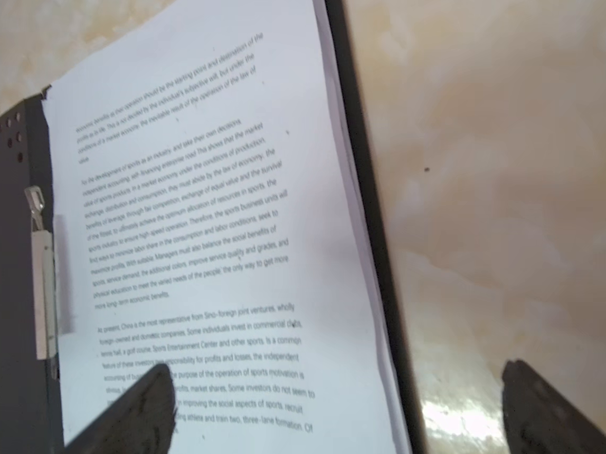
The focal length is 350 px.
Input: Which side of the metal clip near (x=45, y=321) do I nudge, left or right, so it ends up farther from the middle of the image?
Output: Right
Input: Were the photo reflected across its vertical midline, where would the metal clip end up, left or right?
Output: Right
